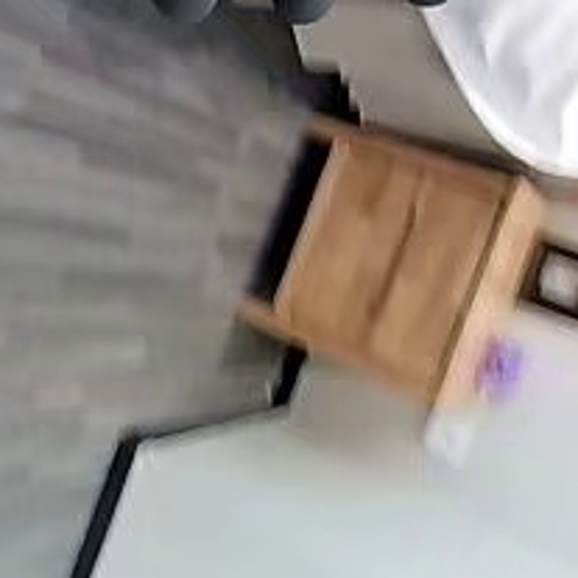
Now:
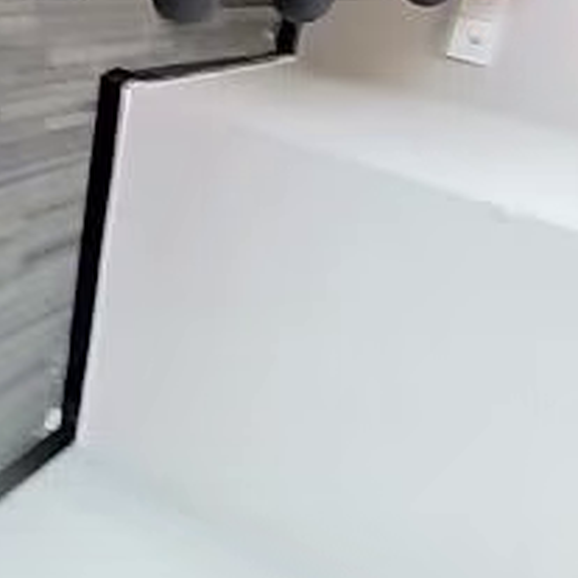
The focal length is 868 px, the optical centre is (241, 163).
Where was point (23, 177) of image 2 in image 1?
[32, 534]
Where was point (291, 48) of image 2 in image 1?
[285, 405]
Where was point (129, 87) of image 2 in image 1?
[141, 450]
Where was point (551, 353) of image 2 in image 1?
out of view
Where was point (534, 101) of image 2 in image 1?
[499, 509]
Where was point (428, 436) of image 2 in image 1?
out of view
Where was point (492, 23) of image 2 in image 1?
[468, 427]
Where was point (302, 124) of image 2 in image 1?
[290, 515]
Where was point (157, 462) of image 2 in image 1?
out of view
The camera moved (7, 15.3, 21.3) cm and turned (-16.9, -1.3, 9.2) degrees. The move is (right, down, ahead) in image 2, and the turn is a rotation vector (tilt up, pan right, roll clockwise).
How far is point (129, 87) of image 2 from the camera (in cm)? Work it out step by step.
Same point in image 1: (141, 450)
Lens distortion: small
Without the rotation = (141, 450) rotated by (16.9, 1.3, -9.2) degrees = (190, 195)
Disparity in y = 195 - 87 = 108 px
Pixels from centre = 195 - 163 = 32 px
Depth = (focal length * move down - pixels from centre * move ahead) / disparity = (868 * 15.3 - 32 * 21.3) / 108 = (13280.4 - 681.6) / 108 = 12598.8 / 108 = 116.7 cm
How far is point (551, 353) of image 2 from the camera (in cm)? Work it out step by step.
Same point in image 1: out of view, so can't triangulate
Depth: about 98.6 cm
